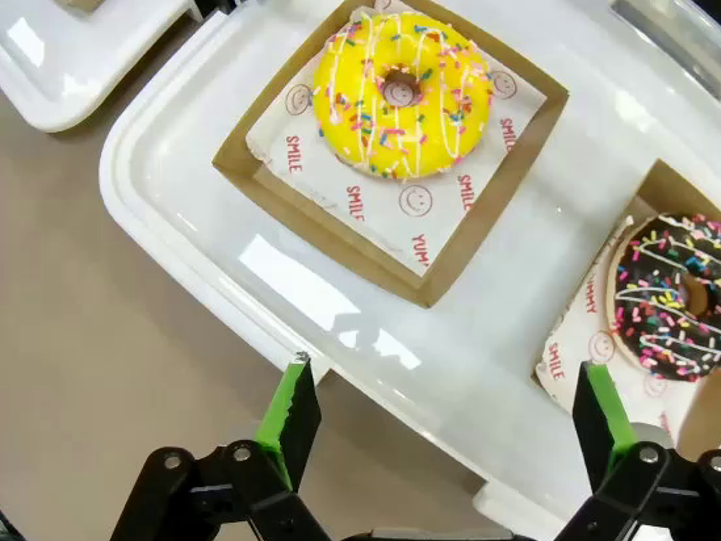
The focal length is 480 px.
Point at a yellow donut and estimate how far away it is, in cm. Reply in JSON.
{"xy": [402, 87], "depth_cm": 24.1}
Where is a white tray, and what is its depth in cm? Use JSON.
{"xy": [449, 367], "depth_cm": 24.0}
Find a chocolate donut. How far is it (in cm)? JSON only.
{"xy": [679, 293], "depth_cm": 22.3}
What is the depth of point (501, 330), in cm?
24.7
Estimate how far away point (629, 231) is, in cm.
24.1
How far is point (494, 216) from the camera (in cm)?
23.3
